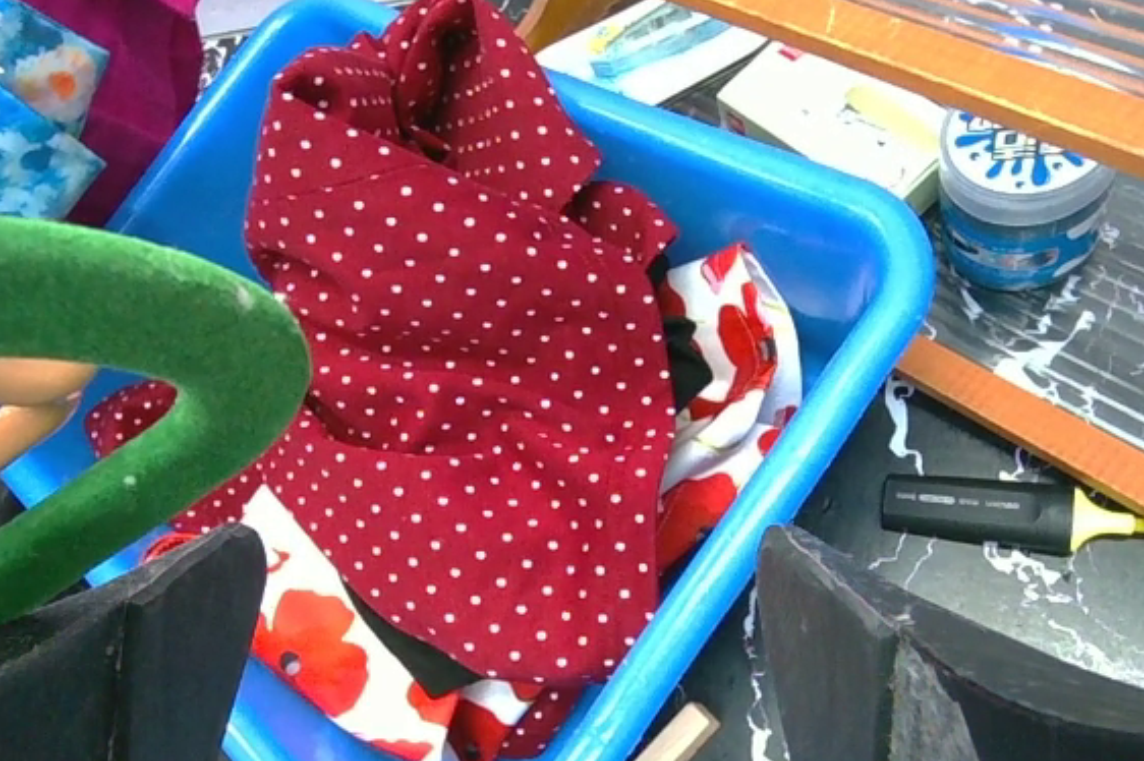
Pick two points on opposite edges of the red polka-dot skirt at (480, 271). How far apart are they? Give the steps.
True size: about 24.2 cm
Edges: (400, 631), (529, 53)
Apparent size = sqrt((529 - 400)^2 + (631 - 53)^2) = 592 px
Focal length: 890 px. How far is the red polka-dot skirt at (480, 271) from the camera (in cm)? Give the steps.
Depth = focal length * true size / apparent size = 890 * 24.2 / 592 = 36.4 cm
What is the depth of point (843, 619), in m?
0.106
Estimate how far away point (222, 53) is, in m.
0.709
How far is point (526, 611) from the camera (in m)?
0.330
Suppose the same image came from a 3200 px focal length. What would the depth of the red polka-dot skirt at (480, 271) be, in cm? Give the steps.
Depth = focal length * true size / apparent size = 3200 * 24.2 / 592 = 130.8 cm
